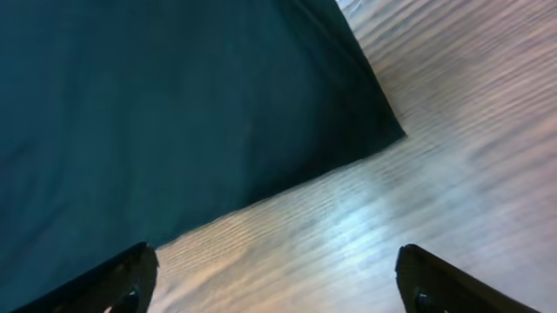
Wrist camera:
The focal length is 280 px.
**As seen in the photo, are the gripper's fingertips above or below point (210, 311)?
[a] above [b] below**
a

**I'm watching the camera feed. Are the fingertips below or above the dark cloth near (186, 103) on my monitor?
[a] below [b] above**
a

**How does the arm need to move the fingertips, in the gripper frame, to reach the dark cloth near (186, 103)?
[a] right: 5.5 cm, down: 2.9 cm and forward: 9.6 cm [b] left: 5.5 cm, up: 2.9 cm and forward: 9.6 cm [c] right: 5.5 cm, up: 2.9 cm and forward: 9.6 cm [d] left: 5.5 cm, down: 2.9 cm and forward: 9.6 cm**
b

